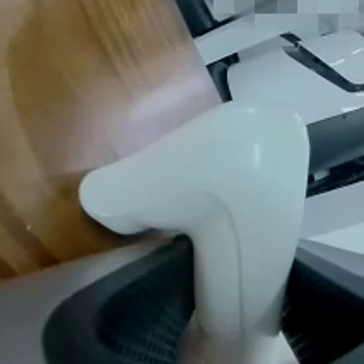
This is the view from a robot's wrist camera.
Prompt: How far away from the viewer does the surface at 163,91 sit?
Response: 187 millimeters

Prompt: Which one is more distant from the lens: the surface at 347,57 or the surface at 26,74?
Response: the surface at 347,57

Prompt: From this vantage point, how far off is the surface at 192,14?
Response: 1318 millimeters

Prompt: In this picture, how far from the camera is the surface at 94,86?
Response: 124 millimeters

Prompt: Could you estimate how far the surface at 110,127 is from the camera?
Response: 129 millimeters

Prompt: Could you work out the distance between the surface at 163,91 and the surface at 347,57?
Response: 1159 millimeters

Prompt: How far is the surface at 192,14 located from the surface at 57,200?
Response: 1575 millimeters

